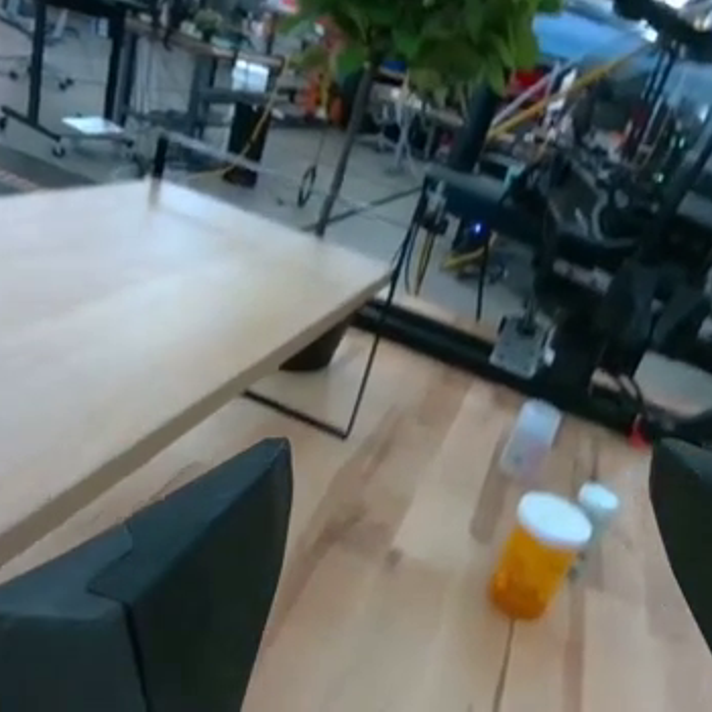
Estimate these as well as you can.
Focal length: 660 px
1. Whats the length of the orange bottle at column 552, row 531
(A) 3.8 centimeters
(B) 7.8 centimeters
(B) 7.8 centimeters
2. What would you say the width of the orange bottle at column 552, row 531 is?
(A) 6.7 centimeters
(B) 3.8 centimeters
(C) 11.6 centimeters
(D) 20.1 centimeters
(B) 3.8 centimeters
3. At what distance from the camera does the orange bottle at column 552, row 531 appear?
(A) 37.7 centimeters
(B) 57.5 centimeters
(A) 37.7 centimeters
